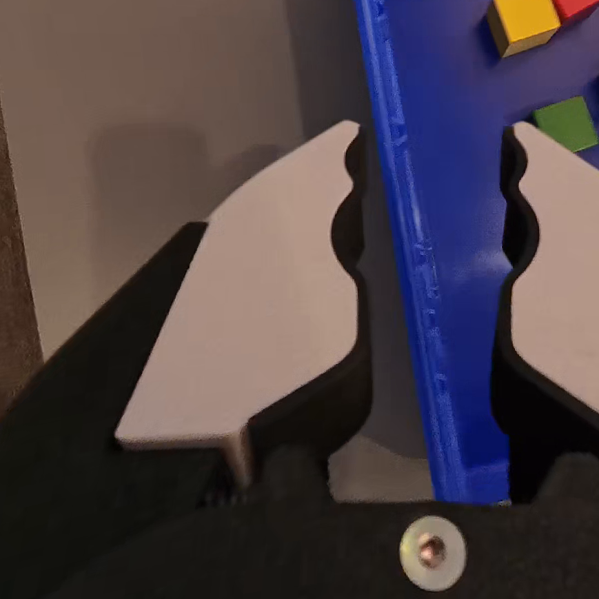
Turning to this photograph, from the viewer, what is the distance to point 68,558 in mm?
66

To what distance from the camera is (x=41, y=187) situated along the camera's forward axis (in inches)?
11.80

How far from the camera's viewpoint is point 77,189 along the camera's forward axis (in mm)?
297

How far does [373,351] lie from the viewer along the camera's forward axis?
0.283 metres
